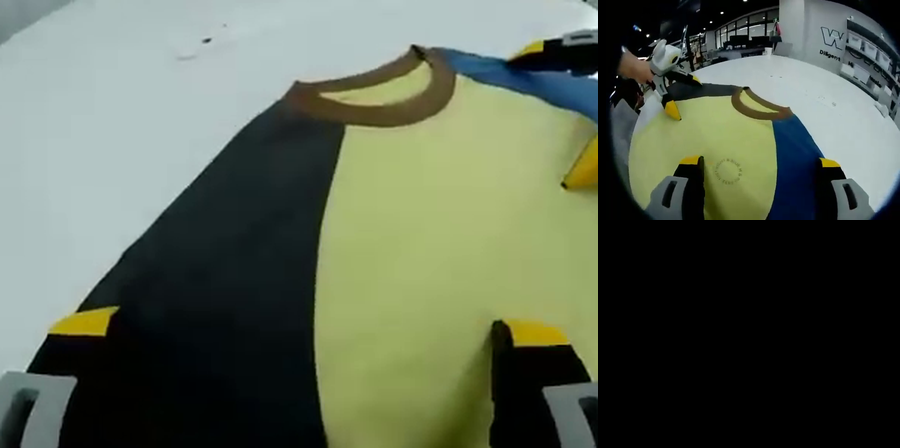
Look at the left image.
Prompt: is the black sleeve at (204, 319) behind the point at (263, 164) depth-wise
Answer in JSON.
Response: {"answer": false}

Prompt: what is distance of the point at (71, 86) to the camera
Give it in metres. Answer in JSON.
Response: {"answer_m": 0.224}

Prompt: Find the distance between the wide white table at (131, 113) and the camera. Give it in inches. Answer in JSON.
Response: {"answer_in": 7.6}

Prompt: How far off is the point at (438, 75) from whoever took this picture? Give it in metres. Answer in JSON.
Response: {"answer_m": 0.204}

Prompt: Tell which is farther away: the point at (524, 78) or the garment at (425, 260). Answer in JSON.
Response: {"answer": "point at (524, 78)"}

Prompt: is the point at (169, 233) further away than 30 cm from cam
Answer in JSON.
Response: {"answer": false}

